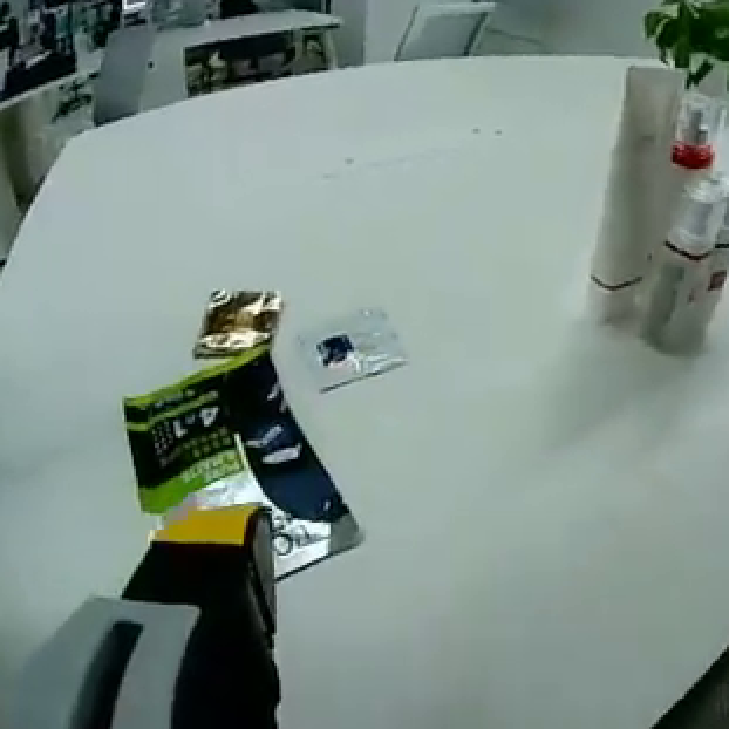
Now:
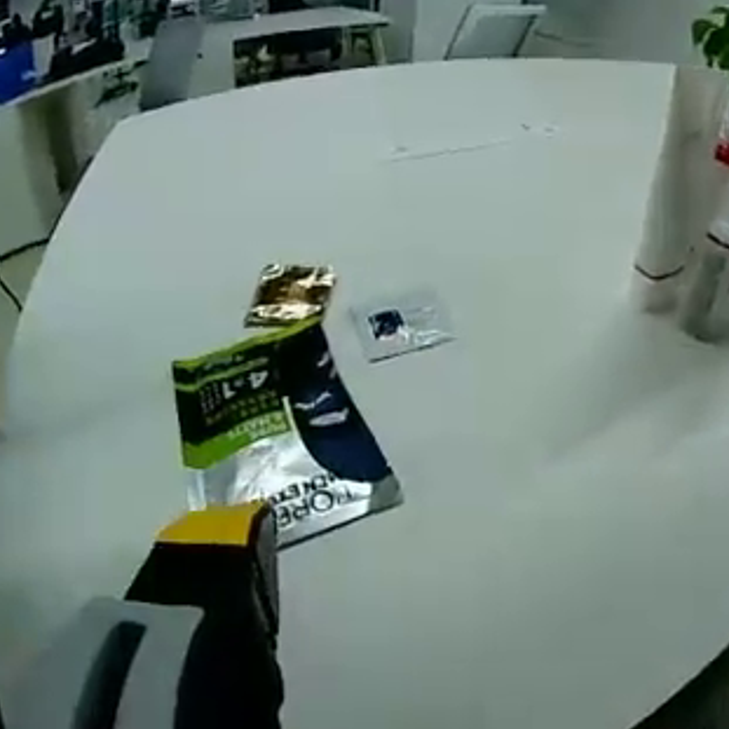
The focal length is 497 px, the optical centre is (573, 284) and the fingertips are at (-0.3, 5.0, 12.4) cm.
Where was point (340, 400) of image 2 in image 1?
[292, 435]
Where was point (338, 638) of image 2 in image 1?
[316, 676]
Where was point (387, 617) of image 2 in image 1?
[358, 659]
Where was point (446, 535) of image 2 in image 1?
[409, 573]
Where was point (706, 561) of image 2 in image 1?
[679, 583]
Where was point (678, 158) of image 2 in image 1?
[632, 160]
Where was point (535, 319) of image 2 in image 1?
[489, 337]
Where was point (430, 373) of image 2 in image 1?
[382, 401]
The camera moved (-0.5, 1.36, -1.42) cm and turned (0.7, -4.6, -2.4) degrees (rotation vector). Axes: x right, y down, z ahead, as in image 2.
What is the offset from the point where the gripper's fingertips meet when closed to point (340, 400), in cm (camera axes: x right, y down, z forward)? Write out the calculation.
In image 1: (292, 435)
Lens distortion: too large to triangulate
Depth: about 27.0 cm
Right of the camera: about -14.0 cm
Down from the camera: about 6.9 cm
From the fingertips = (right, down, depth) - fingertips = (-14.0, 6.9, 27.0) - (-0.3, 5.0, 12.4) = (-13.7, 1.9, 14.6) cm
Would the fingertips close on that exact spot? no
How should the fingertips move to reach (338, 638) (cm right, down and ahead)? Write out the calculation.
In image 1: (316, 676)
Lens distortion: too large to triangulate
Depth: about 16.0 cm
Right of the camera: about -10.4 cm
Down from the camera: about 15.7 cm
From the fingertips = (right, down, depth) - fingertips = (-10.4, 15.7, 16.0) - (-0.3, 5.0, 12.4) = (-10.1, 10.7, 3.6) cm
Would the fingertips close on that exact spot? no
